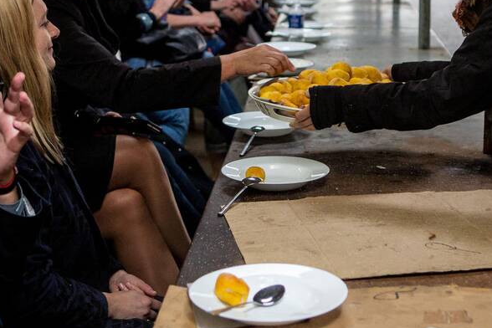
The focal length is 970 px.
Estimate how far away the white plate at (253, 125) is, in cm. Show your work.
Opposite edges: (223, 119), (293, 131)
Actual size ~ 20.9 cm
Apparent size = sqrt((293 - 223)**2 + (131 - 119)**2) = 71 px
Distance = focal length * actual size / apparent size = 970 * 20.9 / 71 = 285.5 cm
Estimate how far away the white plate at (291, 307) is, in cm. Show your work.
Opposite edges: (188, 298), (347, 288)
Actual size ~ 26.0 cm
Apparent size = sqrt((347 - 188)**2 + (298 - 288)**2) = 159 px
Distance = focal length * actual size / apparent size = 970 * 26.0 / 159 = 158.6 cm
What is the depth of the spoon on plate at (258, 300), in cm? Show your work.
Opposite edges: (217, 315), (282, 284)
Actual size ~ 11.6 cm
Apparent size = sqrt((282 - 217)**2 + (315 - 284)**2) = 72 px
Distance = focal length * actual size / apparent size = 970 * 11.6 / 72 = 156.3 cm
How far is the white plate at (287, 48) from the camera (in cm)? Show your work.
Opposite edges: (259, 44), (316, 46)
Actual size ~ 25.2 cm
Apparent size = sqrt((316 - 259)**2 + (46 - 44)**2) = 57 px
Distance = focal length * actual size / apparent size = 970 * 25.2 / 57 = 428.8 cm
